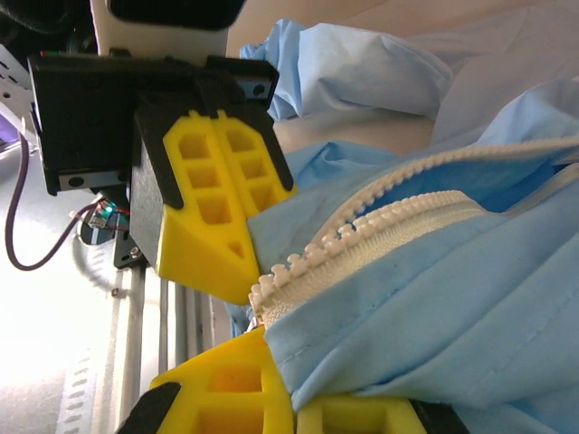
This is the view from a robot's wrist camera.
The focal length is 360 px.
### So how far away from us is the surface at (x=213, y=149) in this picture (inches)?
~4.7 in.

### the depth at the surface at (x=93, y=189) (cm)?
~15.6 cm.

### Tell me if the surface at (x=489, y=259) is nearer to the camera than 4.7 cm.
No.

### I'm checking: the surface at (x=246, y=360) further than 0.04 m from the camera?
Yes.

